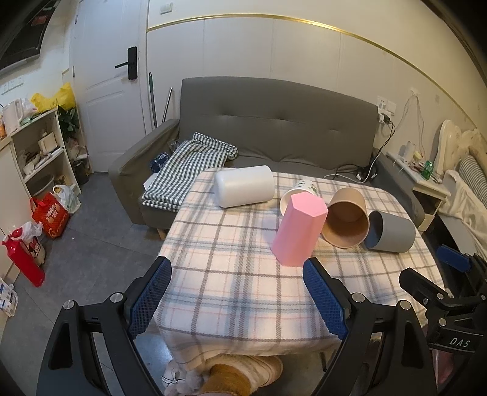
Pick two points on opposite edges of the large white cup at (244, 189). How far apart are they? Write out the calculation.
Physical size ≈ 6.8 cm
Edges: (241, 167), (246, 204)
Apparent size = √((246 − 241)² + (204 − 167)²) = 37 px
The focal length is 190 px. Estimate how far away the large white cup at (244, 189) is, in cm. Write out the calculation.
Depth = focal length × physical size ÷ apparent size = 190 × 6.8 ÷ 37 = 34.9 cm
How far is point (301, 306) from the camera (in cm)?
20.5
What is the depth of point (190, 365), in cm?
21.0
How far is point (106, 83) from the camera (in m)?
0.91
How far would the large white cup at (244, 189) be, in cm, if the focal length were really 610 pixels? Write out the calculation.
Depth = focal length × physical size ÷ apparent size = 610 × 6.8 ÷ 37 = 112.1 cm
